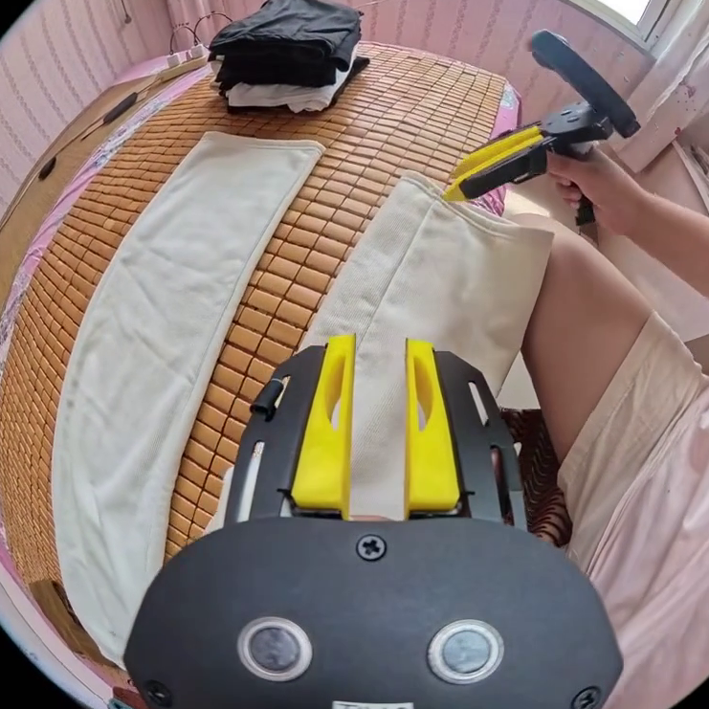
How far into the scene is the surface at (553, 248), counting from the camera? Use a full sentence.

The z-distance from the camera to the surface at (553, 248) is 27.7cm.

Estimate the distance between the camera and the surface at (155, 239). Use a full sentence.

The camera sees the surface at (155, 239) at a depth of 34.1cm.

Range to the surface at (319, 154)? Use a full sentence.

Relative to the camera, the surface at (319, 154) sits at a depth of 35.6cm.

